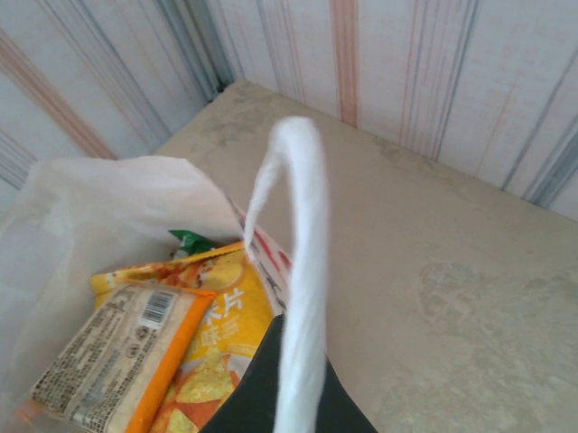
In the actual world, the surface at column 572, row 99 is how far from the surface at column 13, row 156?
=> 26.2 inches.
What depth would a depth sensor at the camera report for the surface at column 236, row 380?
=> 7.4 inches.
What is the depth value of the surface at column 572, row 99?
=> 12.2 inches.
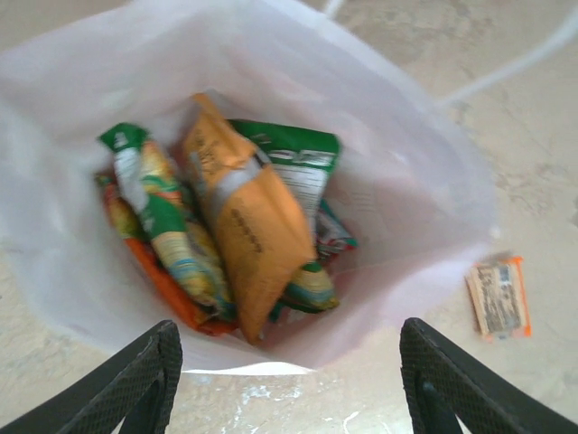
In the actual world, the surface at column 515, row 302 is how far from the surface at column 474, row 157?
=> 14.4 inches.
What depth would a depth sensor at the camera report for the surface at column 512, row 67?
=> 21.2 inches.
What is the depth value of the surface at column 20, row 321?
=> 13.7 inches.
